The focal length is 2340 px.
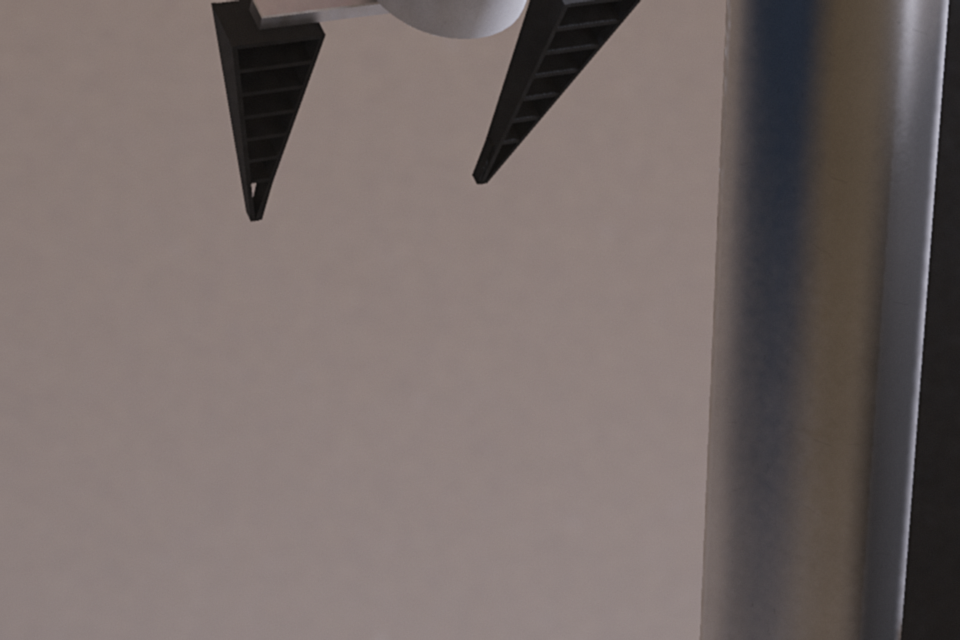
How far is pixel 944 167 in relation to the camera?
65.8cm

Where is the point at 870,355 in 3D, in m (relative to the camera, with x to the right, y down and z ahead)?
(0.088, 0.008, 0.527)

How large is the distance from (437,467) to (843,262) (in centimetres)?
259.5

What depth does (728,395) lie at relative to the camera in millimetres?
543

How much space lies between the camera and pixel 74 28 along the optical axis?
4446 mm

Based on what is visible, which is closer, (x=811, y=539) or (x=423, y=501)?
(x=811, y=539)

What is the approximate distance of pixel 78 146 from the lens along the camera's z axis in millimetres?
3959

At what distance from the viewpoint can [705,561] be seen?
1.868ft

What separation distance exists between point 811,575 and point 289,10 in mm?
287

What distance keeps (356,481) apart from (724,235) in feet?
8.35

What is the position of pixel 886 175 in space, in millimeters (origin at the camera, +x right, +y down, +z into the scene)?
(89, -32, 512)

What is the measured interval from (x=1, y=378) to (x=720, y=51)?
5.953 ft

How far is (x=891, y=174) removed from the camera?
513 millimetres

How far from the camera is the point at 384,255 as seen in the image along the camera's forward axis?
3.65 meters

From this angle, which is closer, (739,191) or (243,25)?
(739,191)

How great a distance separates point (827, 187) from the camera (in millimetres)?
512

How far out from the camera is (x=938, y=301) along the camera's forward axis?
0.67 meters

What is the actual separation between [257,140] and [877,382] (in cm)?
32.4

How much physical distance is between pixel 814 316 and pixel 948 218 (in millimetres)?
153

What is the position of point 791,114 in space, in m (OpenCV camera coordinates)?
(0.068, -0.045, 0.509)

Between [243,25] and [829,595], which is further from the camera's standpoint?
[243,25]

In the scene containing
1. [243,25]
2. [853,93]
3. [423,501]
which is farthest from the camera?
[423,501]

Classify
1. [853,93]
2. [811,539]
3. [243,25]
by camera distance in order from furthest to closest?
[243,25]
[811,539]
[853,93]
